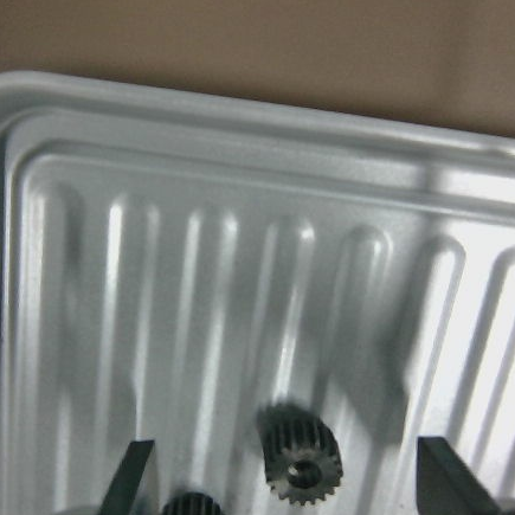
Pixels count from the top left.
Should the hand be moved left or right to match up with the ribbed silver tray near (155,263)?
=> left
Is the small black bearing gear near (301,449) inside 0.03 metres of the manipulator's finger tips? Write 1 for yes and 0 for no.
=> 1
